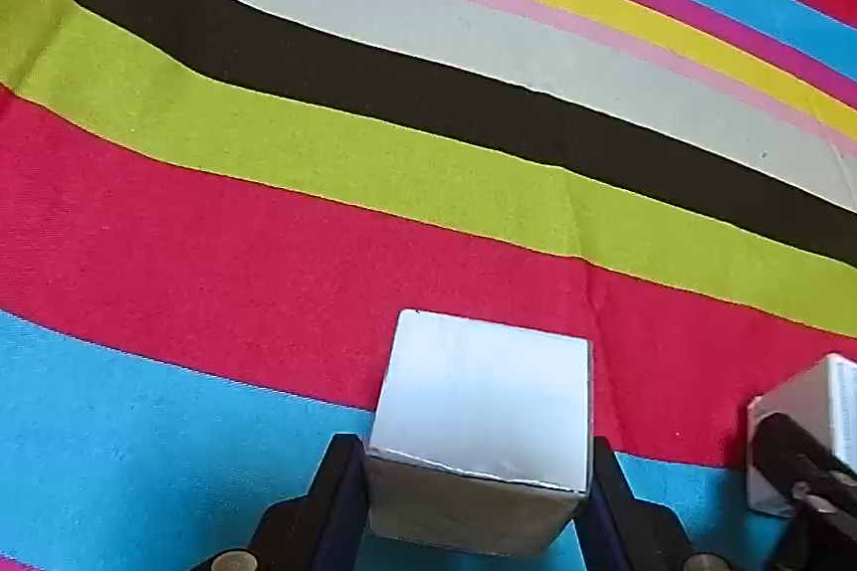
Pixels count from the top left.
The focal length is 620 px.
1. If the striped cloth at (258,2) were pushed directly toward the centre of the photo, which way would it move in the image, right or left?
right
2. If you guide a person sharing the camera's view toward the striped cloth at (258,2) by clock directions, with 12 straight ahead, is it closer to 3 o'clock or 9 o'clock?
9 o'clock
